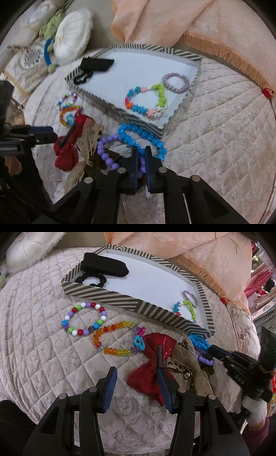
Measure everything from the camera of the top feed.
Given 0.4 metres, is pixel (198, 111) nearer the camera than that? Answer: Yes.
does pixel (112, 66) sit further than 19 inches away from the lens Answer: No.
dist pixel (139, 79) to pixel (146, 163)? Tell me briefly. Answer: As the crow flies, pixel (139, 79) to pixel (146, 163) is 188 millimetres.
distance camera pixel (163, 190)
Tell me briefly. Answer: Pixel (163, 190) sits 64 millimetres from the camera.
